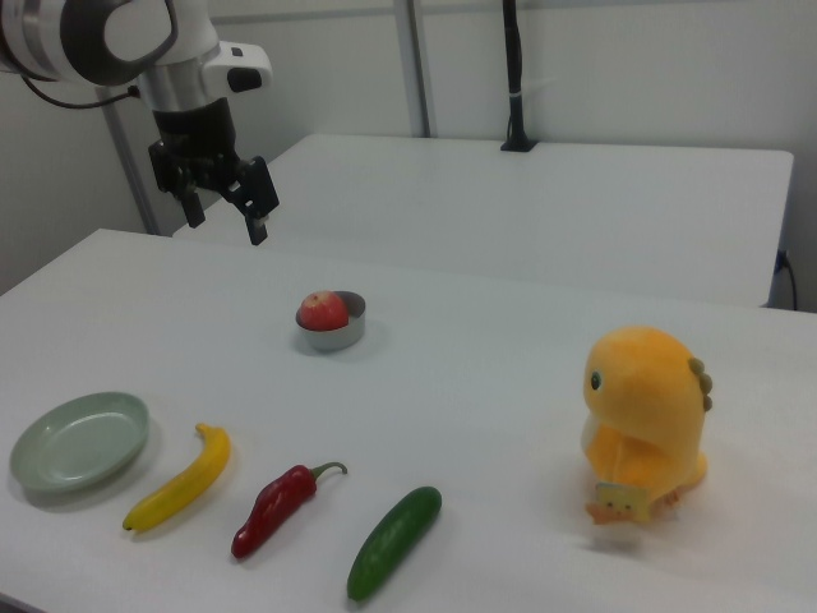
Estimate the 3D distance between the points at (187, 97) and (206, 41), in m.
0.055
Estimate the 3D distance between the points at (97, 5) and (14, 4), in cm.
7.6
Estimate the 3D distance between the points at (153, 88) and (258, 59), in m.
0.105
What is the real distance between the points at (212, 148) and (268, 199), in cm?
8.0
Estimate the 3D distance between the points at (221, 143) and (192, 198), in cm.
11.9
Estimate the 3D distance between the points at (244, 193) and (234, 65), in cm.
14.0
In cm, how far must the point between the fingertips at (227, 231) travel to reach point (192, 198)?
5.5
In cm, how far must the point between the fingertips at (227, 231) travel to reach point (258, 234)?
5.6
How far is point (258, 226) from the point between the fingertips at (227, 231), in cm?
6.2
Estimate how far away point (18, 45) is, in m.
0.643
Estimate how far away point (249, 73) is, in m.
0.756
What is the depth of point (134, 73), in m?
0.669
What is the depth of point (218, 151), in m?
0.794
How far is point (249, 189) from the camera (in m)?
0.807
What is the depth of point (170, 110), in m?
0.748
